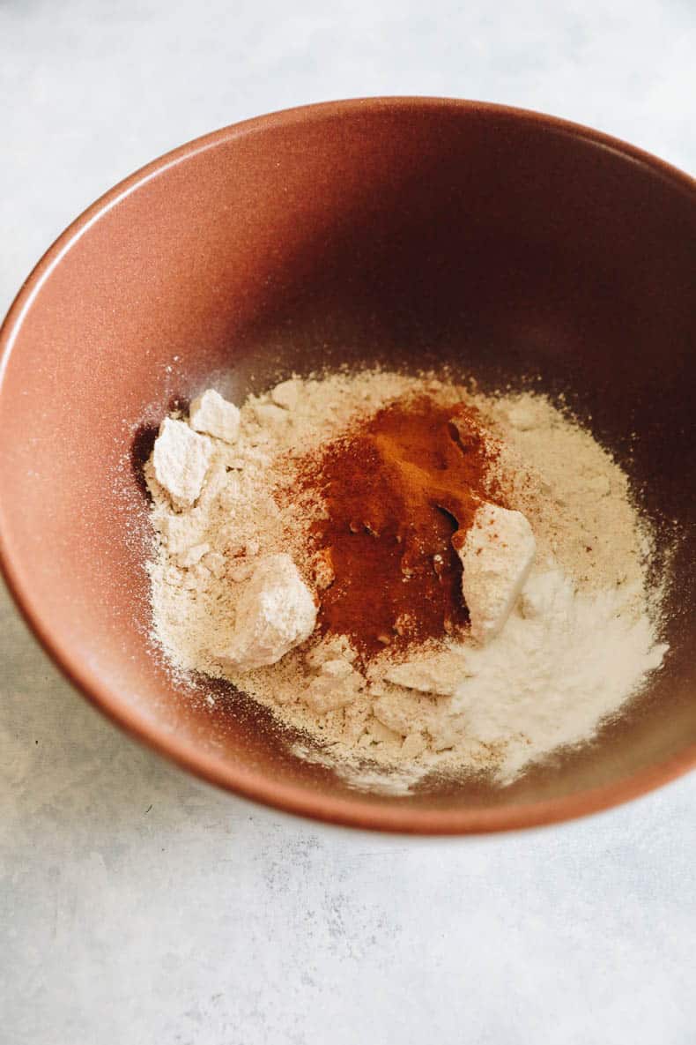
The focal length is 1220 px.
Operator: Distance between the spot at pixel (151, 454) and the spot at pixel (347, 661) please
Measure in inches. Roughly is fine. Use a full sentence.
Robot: The distance from the spot at pixel (151, 454) to the spot at pixel (347, 661) is 3 inches.
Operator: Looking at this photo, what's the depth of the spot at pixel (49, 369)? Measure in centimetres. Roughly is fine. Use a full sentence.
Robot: The spot at pixel (49, 369) sits 29 centimetres from the camera.
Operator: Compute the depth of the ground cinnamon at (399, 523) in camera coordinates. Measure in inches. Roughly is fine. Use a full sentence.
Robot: Along the camera's viewing axis, the ground cinnamon at (399, 523) is 12 inches out.
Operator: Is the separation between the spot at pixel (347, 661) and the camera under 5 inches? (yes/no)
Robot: no
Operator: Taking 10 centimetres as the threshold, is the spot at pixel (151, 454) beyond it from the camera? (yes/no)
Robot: yes
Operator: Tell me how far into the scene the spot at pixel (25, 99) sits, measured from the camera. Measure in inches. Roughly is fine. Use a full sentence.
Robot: Along the camera's viewing axis, the spot at pixel (25, 99) is 15 inches out.
